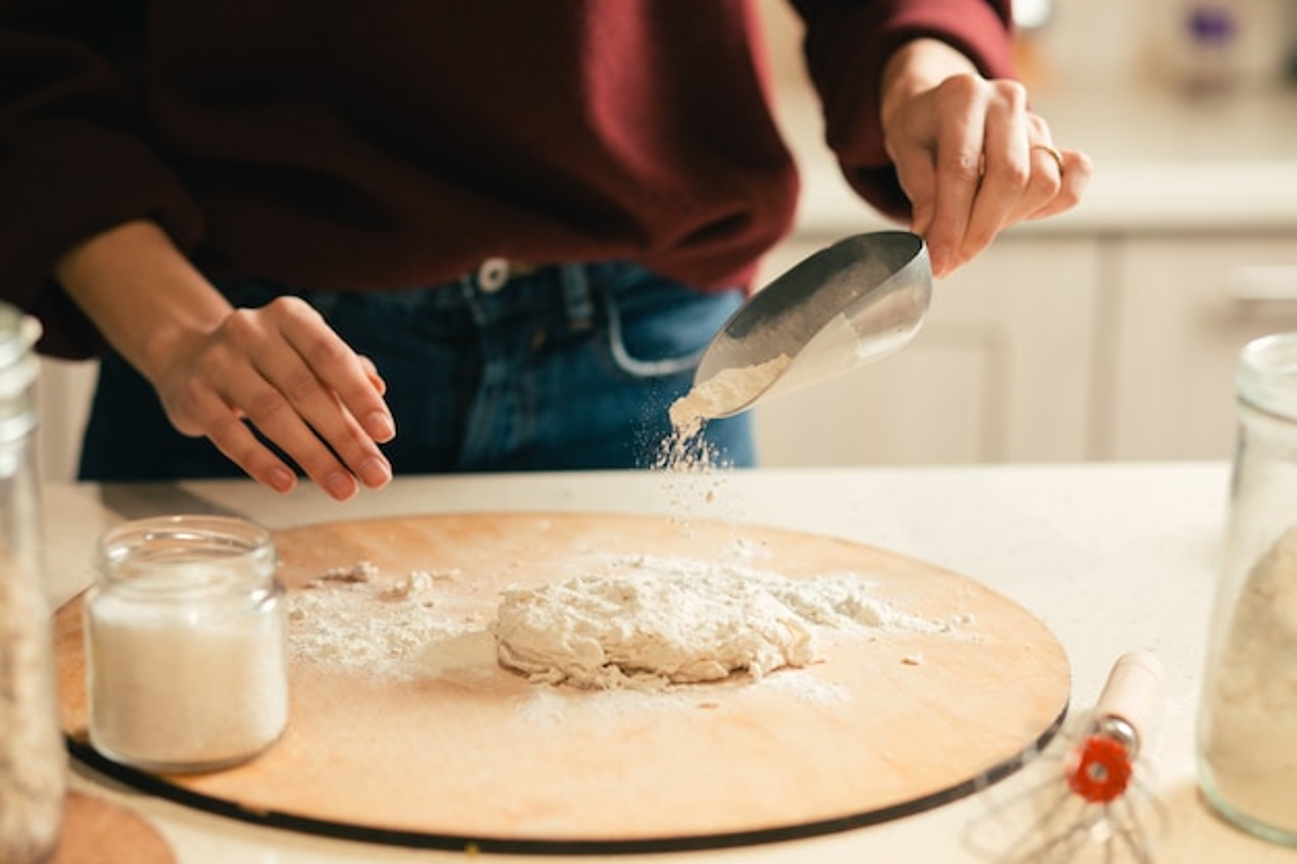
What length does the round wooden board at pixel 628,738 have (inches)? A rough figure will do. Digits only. 16
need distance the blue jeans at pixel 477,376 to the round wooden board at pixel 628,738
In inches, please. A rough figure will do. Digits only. 16
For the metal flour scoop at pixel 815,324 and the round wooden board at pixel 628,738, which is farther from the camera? metal flour scoop
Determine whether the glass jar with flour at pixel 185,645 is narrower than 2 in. No.
